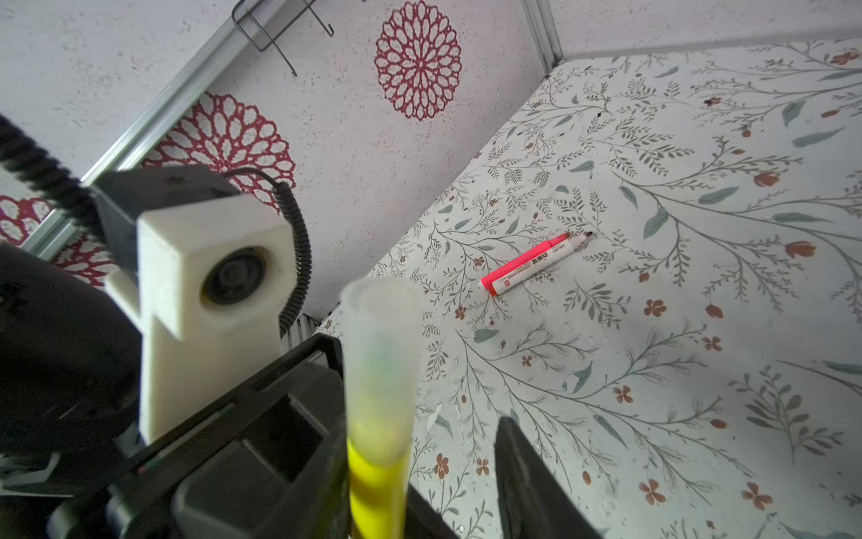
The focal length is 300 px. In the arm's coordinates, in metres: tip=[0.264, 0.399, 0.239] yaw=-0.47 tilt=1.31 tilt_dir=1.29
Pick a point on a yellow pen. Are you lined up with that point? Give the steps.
Yellow pen: pixel (377, 490)
Where the gripper would land if lowered vertically: (597, 517)
Error right in the picture: about 0.003 m
Error up in the picture: about -0.017 m, after correcting for the viewing angle (in raw pixels, the point is above the landing spot)
Picture right, in the arm's axes = (cos(yaw), sin(yaw)) = (cos(-0.47), sin(-0.47)) = (0.892, -0.453)
Picture up, in the arm's axes = (-sin(yaw), cos(yaw)) = (0.453, 0.892)
Move = error right * picture right + error up * picture up = 0.003 * (0.892, -0.453) + (-0.017) * (0.453, 0.892) = (-0.005, -0.017) m
Target = tip + move = (0.264, 0.399) + (-0.005, -0.017) = (0.259, 0.382) m
Distance to move = sqrt((-0.005)^2 + (-0.017)^2) = 0.018 m
Lined up (within 0.02 m)? 0.018 < 0.02, so yes
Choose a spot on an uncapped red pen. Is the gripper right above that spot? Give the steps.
Uncapped red pen: pixel (531, 264)
Where the gripper would land if lowered vertically: (597, 517)
Error right in the picture: about 0.016 m, after correcting for the viewing angle (in raw pixels, the point is left of the landing spot)
Error up in the picture: about 0.218 m
Picture right, in the arm's axes = (cos(yaw), sin(yaw)) = (cos(-0.47), sin(-0.47)) = (0.892, -0.453)
Picture up, in the arm's axes = (-sin(yaw), cos(yaw)) = (0.453, 0.892)
Move = error right * picture right + error up * picture up = 0.016 * (0.892, -0.453) + 0.218 * (0.453, 0.892) = (0.113, 0.187) m
Target = tip + move = (0.264, 0.399) + (0.113, 0.187) = (0.377, 0.586) m
Distance to move = sqrt(0.113^2 + 0.187^2) = 0.218 m
Lined up (within 0.02 m)? 0.218 >= 0.02, so no
